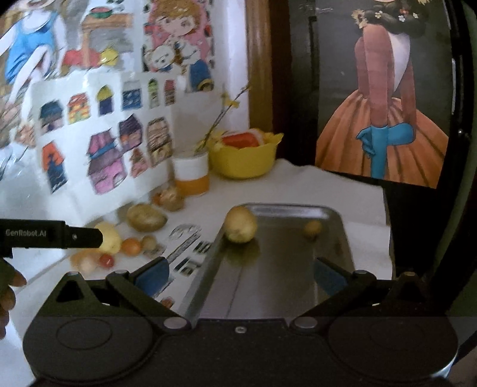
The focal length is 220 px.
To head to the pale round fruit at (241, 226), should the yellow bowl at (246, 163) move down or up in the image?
down
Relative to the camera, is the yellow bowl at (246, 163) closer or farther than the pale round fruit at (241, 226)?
farther
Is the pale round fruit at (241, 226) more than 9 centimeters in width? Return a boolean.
false
